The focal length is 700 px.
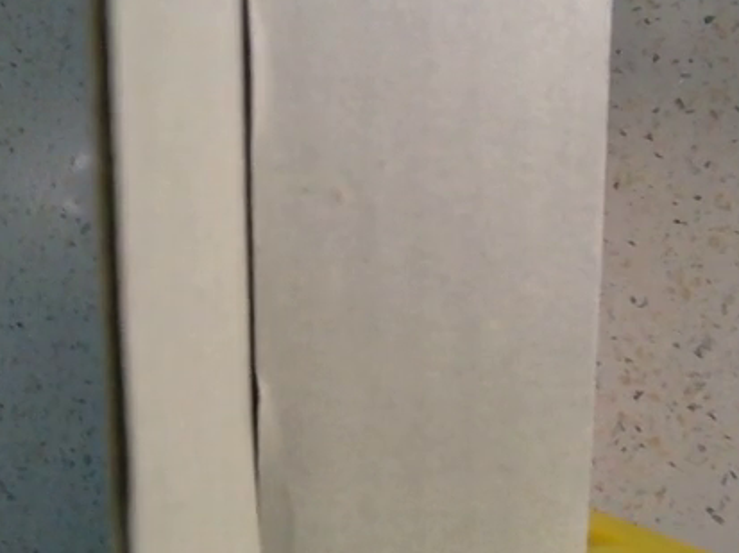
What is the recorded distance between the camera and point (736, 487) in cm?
17.2

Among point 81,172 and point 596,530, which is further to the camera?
point 81,172

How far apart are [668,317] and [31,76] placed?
10.12 inches

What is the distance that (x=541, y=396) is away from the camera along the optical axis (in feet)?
0.192

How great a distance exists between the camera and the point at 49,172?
0.909 feet

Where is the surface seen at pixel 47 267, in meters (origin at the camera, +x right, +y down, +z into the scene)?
(-0.120, -0.003, 0.270)

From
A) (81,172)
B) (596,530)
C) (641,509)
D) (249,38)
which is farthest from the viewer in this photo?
(81,172)

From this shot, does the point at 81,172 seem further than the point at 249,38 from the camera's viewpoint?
Yes

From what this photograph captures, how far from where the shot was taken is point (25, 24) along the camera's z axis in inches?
11.58

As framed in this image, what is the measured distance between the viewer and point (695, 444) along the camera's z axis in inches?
6.99

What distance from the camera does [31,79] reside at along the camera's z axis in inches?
11.34

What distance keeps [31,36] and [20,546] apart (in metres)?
0.197

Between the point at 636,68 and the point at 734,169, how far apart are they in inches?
1.61

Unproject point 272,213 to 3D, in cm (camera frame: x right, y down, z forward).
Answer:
(-0.7, -0.5, 5.5)

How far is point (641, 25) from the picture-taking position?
19.9 cm

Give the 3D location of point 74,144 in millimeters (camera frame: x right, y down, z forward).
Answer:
(-112, -51, 274)

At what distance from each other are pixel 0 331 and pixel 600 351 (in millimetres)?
220

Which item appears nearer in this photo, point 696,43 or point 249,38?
point 249,38

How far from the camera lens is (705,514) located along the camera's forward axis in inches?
6.85

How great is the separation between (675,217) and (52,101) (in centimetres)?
23.5

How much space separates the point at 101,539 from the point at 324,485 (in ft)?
0.715

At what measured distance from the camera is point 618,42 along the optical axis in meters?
0.201

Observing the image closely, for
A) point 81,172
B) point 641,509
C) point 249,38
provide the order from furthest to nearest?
point 81,172, point 641,509, point 249,38
